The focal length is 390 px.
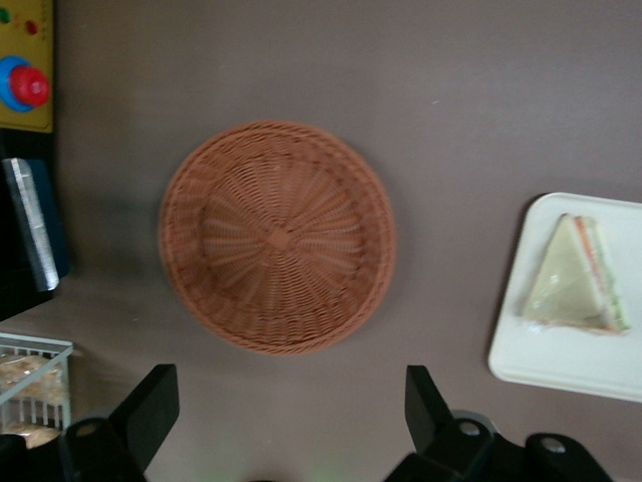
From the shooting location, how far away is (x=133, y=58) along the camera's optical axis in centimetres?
48.8

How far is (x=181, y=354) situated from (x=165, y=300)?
88mm

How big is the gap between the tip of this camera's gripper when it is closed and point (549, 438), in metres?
0.10

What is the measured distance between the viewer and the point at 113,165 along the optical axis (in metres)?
0.52

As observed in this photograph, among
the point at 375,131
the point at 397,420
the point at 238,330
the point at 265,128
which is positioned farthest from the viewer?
the point at 397,420

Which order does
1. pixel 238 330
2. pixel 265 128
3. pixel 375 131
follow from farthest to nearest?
pixel 238 330
pixel 375 131
pixel 265 128

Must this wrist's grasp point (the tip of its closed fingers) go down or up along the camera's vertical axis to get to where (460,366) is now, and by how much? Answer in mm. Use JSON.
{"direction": "down", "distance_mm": 118}

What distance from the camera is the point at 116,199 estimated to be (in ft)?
1.75

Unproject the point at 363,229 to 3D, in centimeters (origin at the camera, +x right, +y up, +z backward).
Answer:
(5.1, 2.1, -49.7)

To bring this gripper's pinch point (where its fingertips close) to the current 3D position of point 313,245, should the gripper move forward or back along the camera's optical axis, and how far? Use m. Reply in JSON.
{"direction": "forward", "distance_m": 0.347}

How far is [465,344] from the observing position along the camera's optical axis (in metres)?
0.54

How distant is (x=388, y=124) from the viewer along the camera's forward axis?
48.3cm

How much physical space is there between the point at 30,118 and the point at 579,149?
65.7 centimetres

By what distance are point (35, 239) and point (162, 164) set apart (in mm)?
170

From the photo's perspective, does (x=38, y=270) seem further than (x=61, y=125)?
No

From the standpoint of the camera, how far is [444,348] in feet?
1.80

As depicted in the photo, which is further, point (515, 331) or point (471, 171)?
point (515, 331)

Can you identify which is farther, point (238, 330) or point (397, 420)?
point (397, 420)

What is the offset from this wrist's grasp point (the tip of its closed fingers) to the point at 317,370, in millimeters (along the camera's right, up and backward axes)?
(3, -129, -408)

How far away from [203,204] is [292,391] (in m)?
0.30

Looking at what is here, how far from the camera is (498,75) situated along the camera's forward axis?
46.1cm

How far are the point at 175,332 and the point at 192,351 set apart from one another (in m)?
0.04

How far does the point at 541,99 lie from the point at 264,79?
0.34 meters

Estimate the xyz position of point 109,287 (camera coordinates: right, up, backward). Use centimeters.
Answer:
(-31.3, -6.0, -56.5)

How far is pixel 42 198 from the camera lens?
17.89 inches

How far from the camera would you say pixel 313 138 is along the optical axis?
440 mm

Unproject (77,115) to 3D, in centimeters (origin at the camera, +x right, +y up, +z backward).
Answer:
(-32.5, 17.2, -51.0)
